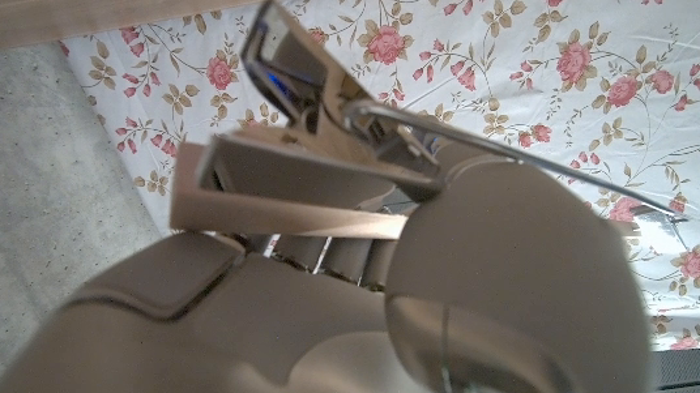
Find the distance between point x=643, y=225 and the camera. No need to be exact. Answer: 24 inches
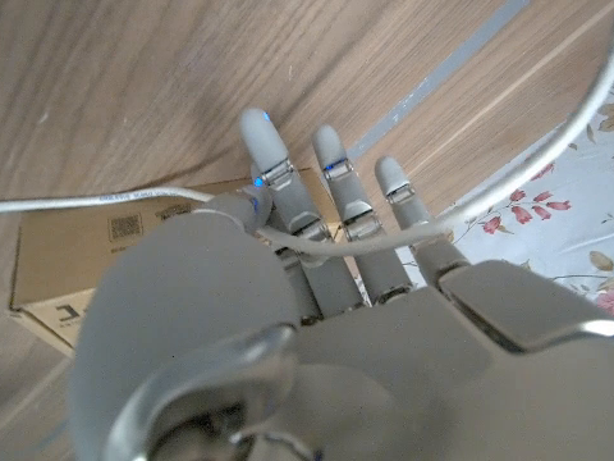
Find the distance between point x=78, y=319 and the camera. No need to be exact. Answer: 7 inches
